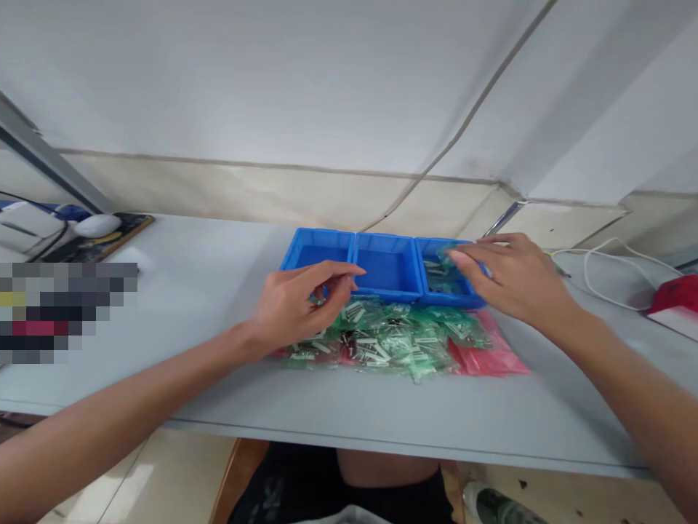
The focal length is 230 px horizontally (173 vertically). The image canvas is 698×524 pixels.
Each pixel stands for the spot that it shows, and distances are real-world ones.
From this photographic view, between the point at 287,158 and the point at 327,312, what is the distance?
39.5cm

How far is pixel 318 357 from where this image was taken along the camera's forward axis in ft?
0.850

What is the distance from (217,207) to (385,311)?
1.545ft

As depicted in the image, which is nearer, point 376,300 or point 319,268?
point 319,268

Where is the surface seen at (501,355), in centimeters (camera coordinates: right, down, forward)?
(18.1, 14.7, 28.0)

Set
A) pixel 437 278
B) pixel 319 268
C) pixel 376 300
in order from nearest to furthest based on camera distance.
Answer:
pixel 319 268, pixel 376 300, pixel 437 278

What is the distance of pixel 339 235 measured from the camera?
1.274 ft

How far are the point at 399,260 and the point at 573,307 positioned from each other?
236 mm

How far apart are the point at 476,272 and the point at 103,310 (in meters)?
0.543

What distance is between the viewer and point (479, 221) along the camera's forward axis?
492 mm

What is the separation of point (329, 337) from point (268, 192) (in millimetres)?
396

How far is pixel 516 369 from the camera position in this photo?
0.895ft

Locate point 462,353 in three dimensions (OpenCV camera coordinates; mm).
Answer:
(131, 140, 271)

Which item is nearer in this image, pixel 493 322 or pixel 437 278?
pixel 493 322

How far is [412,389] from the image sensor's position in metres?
0.250

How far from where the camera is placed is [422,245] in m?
0.409

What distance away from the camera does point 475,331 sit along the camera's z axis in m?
0.295

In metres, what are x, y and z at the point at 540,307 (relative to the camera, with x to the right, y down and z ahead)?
(0.184, 0.058, 0.227)

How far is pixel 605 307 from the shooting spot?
15.24 inches

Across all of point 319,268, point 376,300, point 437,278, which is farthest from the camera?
point 437,278

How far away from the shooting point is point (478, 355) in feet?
0.894

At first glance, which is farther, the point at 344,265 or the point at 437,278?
the point at 437,278

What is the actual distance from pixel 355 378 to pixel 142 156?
62.7cm
